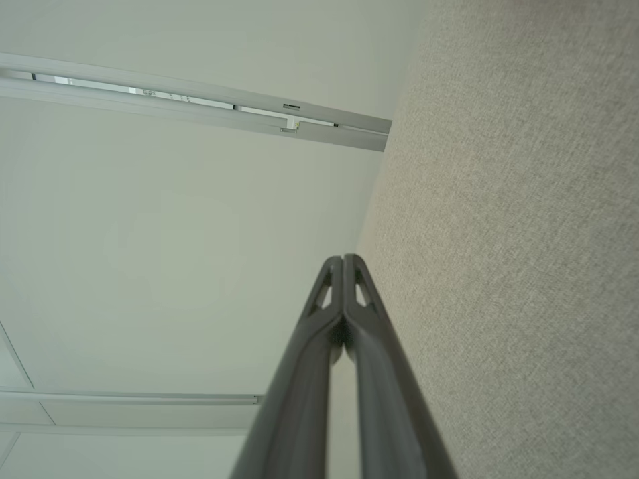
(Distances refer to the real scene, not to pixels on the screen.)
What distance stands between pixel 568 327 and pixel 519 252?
0.045 meters

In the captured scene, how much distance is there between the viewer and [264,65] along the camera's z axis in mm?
652

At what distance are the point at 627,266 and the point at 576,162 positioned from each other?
52 millimetres

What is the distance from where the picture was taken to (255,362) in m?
1.097

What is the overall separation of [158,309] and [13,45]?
64.5 centimetres

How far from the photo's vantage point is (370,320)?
0.258 ft

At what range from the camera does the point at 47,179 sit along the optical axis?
0.682 metres

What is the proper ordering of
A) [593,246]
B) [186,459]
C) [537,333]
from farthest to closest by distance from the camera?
[186,459] → [537,333] → [593,246]

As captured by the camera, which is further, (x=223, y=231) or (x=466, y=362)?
(x=223, y=231)

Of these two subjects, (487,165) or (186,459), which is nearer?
(487,165)

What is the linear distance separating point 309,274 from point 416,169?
648mm

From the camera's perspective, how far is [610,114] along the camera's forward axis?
13.2cm

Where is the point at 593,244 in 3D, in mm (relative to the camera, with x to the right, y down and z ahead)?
(119, 2, 137)

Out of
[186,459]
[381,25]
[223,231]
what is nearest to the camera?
[381,25]

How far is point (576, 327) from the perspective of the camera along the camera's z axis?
142 millimetres

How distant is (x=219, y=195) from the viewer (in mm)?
768

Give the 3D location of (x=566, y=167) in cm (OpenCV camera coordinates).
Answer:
(11.8, -3.5, 15.1)

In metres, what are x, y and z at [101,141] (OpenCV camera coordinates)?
(-0.436, -0.197, 0.665)

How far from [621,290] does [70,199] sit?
88.4 cm

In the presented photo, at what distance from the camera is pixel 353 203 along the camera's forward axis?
2.701 feet

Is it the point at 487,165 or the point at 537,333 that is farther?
the point at 487,165

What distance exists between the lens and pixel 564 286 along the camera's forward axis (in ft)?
0.488

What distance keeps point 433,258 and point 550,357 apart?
11.5 cm
